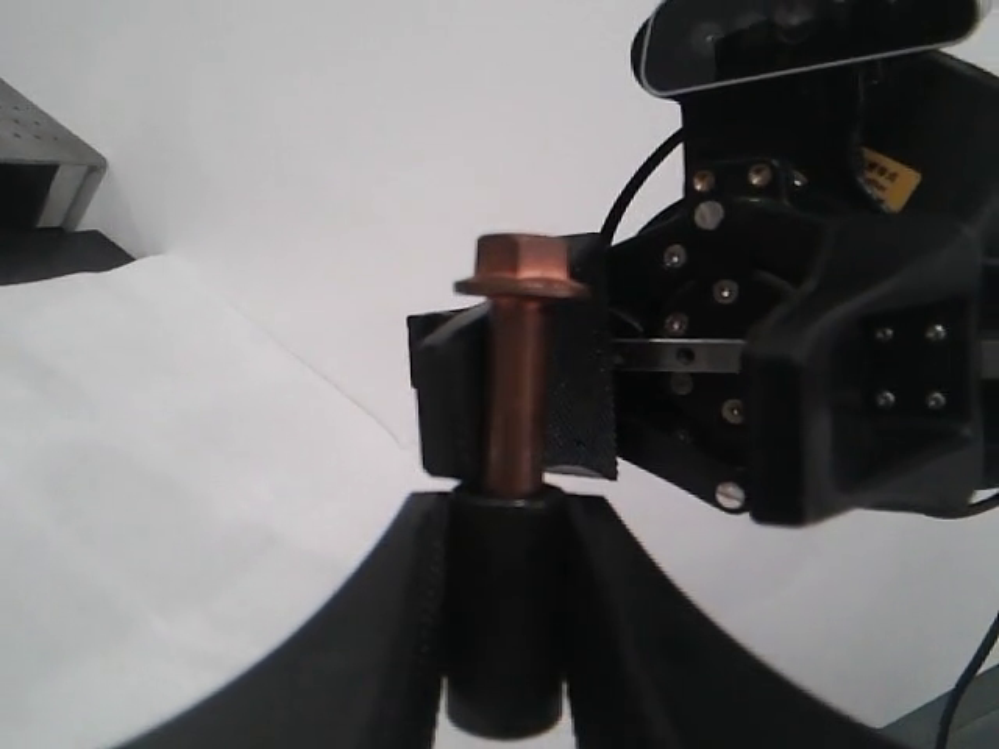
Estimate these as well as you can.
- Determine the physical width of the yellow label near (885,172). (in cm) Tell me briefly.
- My estimate is 1.0 cm.
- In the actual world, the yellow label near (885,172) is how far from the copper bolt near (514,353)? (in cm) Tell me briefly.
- It comes to 9.7 cm.
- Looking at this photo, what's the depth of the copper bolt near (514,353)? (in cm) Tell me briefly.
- It's roughly 10.9 cm from the lens.
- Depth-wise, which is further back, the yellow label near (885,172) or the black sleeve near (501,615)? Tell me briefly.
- The yellow label sits farther back.
